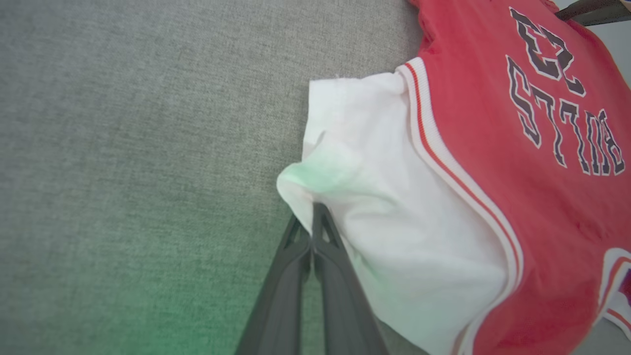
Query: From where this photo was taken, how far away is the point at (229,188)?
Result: 3.9 inches
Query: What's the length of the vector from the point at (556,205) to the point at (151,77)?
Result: 9.0 inches
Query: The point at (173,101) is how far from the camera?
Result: 3.9 inches
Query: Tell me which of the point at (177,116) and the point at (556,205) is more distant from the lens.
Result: The point at (556,205)
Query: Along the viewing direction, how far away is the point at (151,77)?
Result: 3.8 inches
